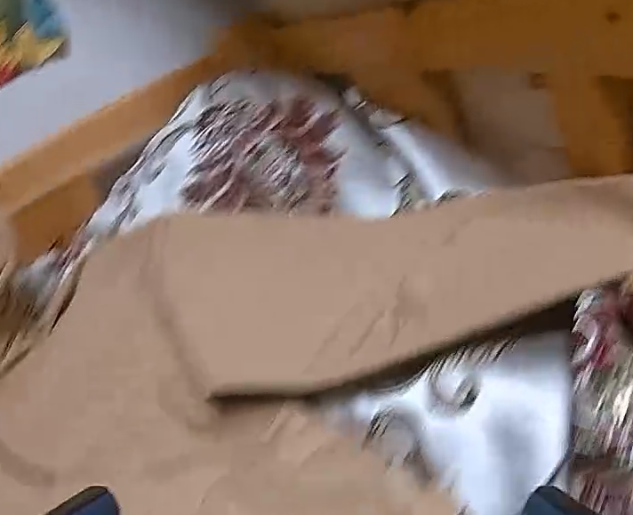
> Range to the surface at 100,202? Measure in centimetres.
74.8 centimetres
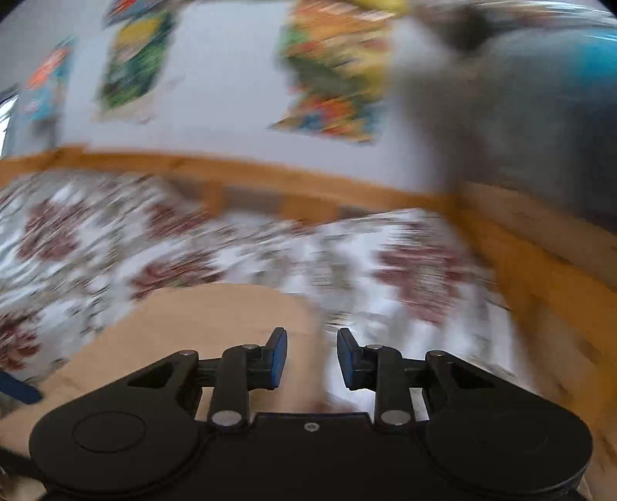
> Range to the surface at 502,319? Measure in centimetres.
30.2 centimetres
